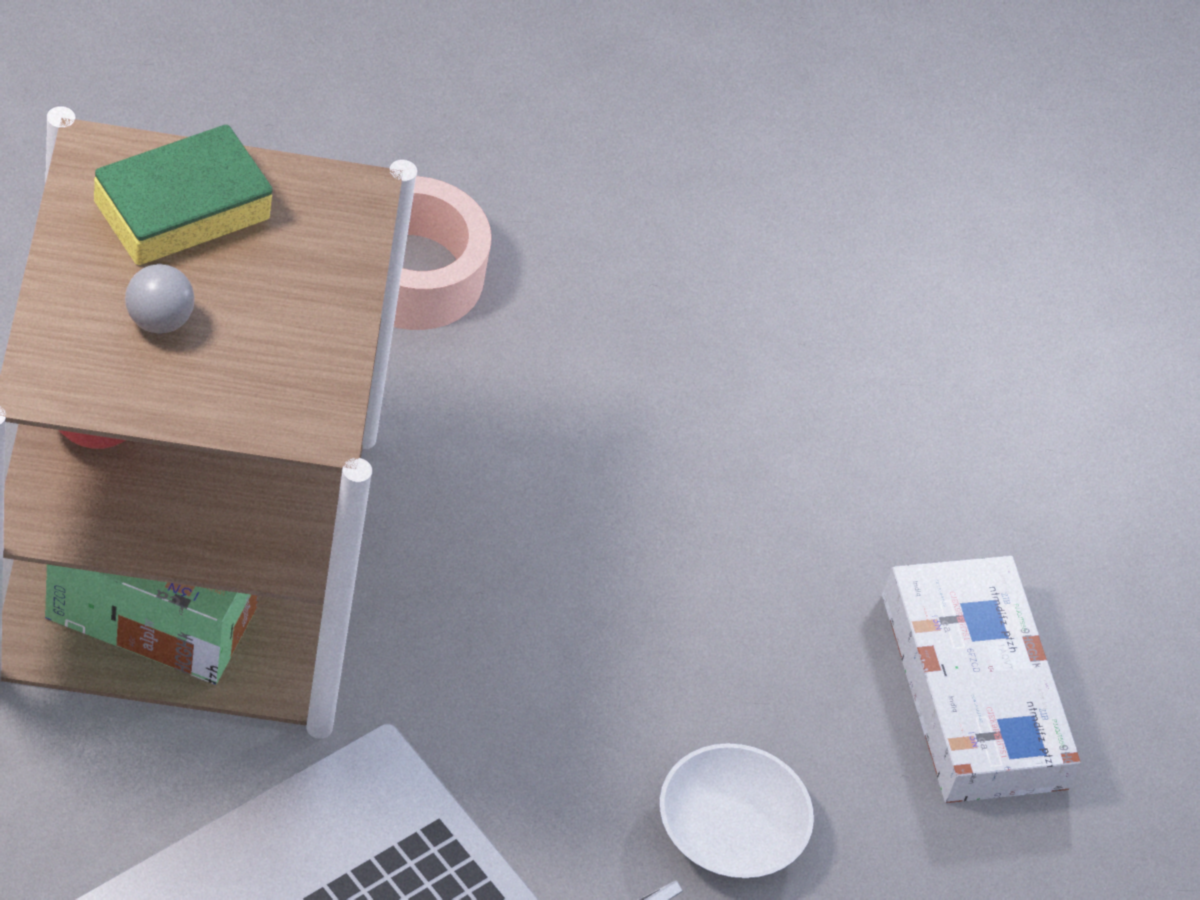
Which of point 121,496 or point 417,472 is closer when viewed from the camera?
point 121,496

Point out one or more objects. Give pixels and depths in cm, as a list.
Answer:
- ball (159,298): 220.9 cm
- bowl (736,810): 243.1 cm

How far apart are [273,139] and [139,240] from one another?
1.658 ft

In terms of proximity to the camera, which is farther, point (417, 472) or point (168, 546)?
point (417, 472)

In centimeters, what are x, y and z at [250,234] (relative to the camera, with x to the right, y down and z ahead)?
(-22.4, -13.8, 230.0)

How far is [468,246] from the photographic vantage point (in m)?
2.642

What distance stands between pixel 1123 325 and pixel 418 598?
2.021ft

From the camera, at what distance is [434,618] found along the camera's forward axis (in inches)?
98.27

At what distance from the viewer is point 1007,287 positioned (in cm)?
275.8

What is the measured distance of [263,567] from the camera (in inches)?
91.35

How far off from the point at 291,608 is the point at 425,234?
362mm

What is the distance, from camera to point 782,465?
262.1 centimetres

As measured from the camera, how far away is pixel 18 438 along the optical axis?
235.5 centimetres

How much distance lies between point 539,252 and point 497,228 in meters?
0.038

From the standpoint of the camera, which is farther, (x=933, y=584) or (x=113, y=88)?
(x=113, y=88)

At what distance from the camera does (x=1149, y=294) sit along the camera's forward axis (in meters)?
2.774

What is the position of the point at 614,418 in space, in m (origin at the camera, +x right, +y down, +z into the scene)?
(0.011, -0.023, 2.626)

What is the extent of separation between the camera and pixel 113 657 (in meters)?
2.433
